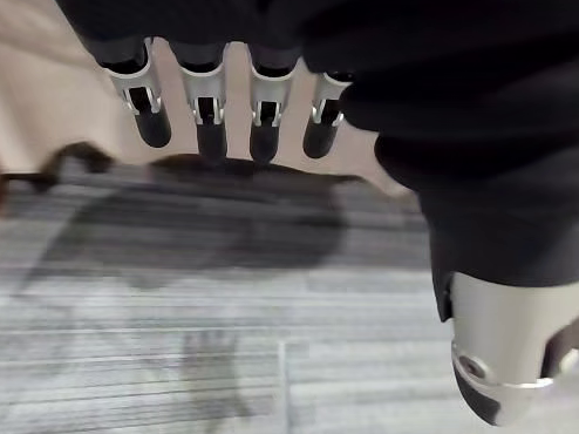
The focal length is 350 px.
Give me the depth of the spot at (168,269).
543 mm
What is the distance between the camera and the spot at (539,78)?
46 mm
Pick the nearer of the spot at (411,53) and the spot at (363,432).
the spot at (411,53)
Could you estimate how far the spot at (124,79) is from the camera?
120 mm
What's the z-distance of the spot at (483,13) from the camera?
44 mm
